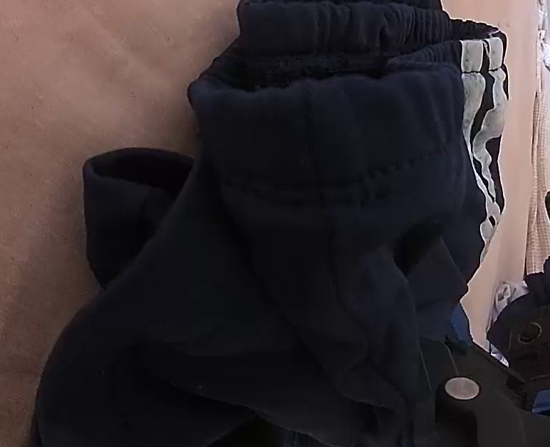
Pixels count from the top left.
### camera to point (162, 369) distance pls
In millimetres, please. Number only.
72

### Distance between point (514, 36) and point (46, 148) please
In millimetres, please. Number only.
539

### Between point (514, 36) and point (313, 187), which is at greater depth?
point (514, 36)

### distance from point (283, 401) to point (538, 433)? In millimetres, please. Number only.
52

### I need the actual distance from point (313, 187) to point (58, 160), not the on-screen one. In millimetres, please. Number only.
44

